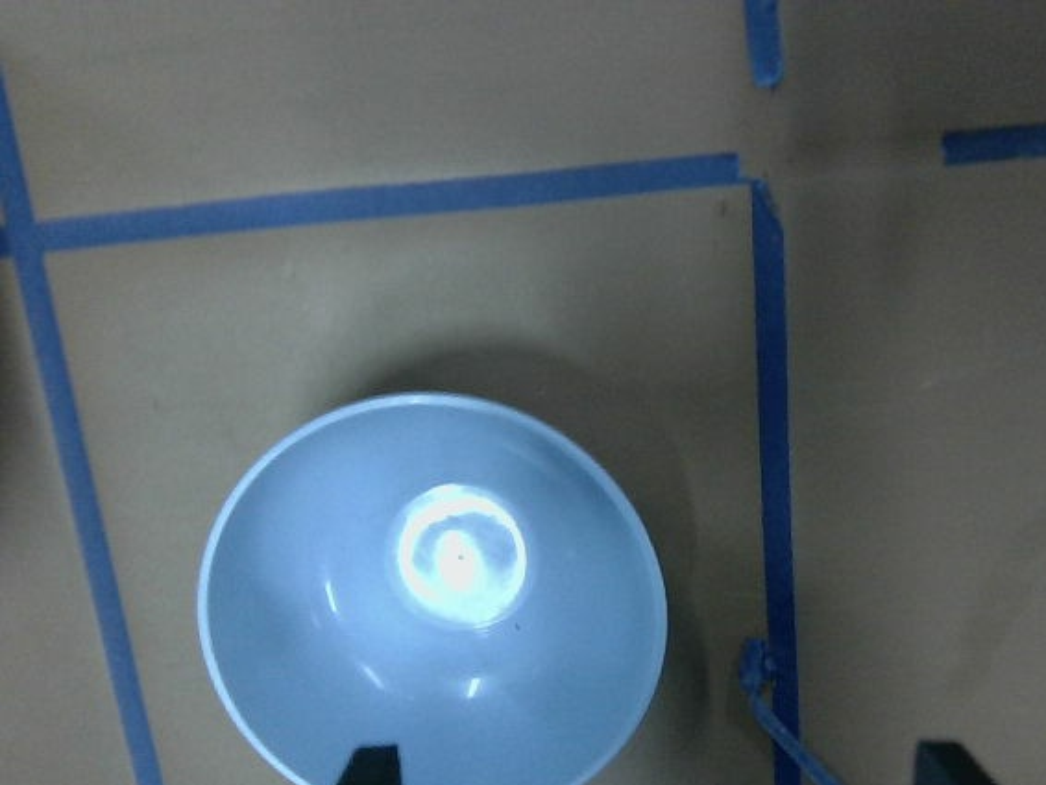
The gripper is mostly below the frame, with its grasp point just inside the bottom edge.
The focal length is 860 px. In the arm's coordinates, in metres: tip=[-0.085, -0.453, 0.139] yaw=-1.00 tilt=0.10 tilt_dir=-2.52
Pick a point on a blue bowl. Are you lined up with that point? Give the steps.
Blue bowl: at (429, 577)
Going straight down, the gripper lands at: (638, 573)
Offset right in the picture ~ -0.070 m
Offset up in the picture ~ -0.015 m
Picture right, in the arm's axes = (cos(yaw), sin(yaw)) = (cos(-1.00), sin(-1.00)) = (0.540, -0.841)
Picture up, in the arm's axes = (-sin(yaw), cos(yaw)) = (0.841, 0.540)
Move = offset right * picture right + offset up * picture up = -0.070 * (0.540, -0.841) + (-0.015) * (0.841, 0.540) = (-0.050, 0.051) m
New position = tip + move = (-0.085, -0.453) + (-0.050, 0.051) = (-0.135, -0.402) m
Length of the move = sqrt((-0.050)**2 + 0.051**2) = 0.071 m
Lined up (within 0.02 m)? 0.071 >= 0.02, so no
